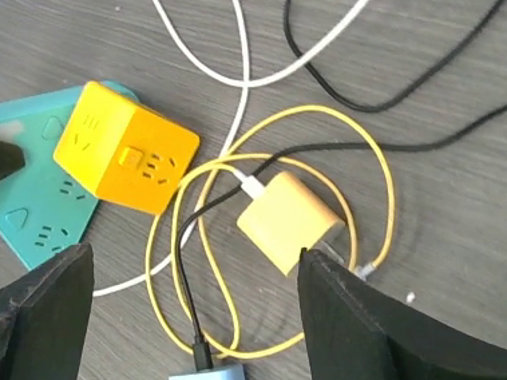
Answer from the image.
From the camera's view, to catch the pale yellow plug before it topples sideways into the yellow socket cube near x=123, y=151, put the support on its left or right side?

left

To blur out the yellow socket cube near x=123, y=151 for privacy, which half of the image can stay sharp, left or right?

right

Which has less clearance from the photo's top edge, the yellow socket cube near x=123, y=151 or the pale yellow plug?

the yellow socket cube

